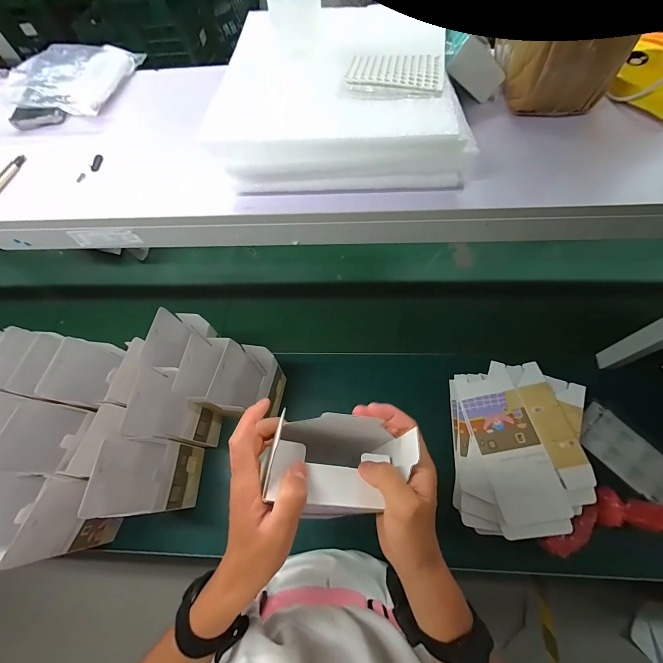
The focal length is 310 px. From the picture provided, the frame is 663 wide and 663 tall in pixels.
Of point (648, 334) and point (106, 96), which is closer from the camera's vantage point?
point (106, 96)

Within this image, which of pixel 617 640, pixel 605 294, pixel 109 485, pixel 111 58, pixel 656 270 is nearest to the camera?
pixel 109 485

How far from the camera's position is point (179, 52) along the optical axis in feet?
5.451

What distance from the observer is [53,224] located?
1.360 ft

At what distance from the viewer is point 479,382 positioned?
0.666 metres

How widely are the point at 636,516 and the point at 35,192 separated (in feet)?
3.655

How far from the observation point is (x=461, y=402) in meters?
0.658

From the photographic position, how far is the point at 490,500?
0.565m

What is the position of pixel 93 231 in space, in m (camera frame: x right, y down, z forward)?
(-0.334, -0.140, 0.429)

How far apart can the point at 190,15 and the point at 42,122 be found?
5.407 feet

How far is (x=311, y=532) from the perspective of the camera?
0.550 metres

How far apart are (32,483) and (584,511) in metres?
0.977

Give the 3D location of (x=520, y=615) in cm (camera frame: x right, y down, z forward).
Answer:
(61.1, 91.8, 98.8)

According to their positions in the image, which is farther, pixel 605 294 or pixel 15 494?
pixel 605 294

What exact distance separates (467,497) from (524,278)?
643mm

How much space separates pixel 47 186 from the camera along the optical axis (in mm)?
447

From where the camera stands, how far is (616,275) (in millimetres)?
728

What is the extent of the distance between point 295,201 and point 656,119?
0.502 metres

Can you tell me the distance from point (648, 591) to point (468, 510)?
3.343 ft

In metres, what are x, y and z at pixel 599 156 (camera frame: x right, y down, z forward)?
(0.386, -0.251, 0.440)

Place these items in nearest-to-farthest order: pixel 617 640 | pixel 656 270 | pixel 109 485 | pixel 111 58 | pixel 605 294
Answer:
pixel 109 485, pixel 111 58, pixel 656 270, pixel 605 294, pixel 617 640

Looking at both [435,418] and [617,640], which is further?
[617,640]

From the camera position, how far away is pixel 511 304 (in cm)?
94.4
